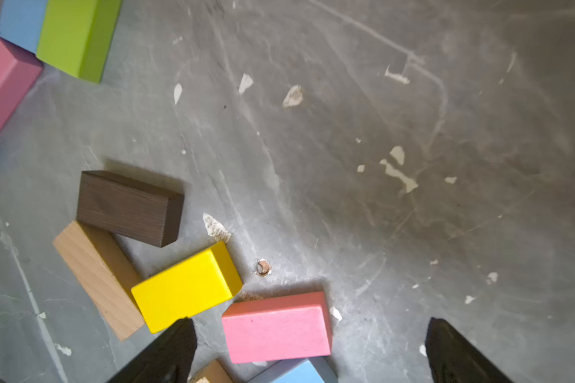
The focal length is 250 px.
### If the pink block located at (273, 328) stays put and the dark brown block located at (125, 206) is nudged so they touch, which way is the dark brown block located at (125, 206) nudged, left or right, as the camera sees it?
right

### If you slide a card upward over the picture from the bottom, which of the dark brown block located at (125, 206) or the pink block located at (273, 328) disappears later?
the dark brown block

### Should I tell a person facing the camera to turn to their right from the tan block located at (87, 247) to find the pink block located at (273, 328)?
no

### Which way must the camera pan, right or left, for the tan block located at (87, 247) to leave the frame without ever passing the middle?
right

